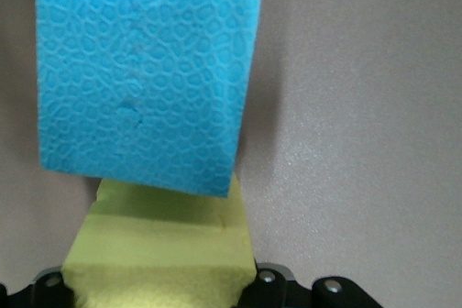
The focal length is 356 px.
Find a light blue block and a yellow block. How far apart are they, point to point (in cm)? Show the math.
Light blue block: at (141, 103), depth: about 10.0 cm
Yellow block: at (163, 260), depth: about 11.2 cm
Offset in the image plane: about 4.9 cm
Depth offset = 11.2 - 10.0 = 1.2 cm
Straight-line distance = sqrt(offset in the image plane^2 + depth offset^2) = sqrt(4.9^2 + 1.2^2) = 5.0 cm
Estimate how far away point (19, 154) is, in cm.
17.8
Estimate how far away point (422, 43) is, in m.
0.147
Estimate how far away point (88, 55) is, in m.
0.097
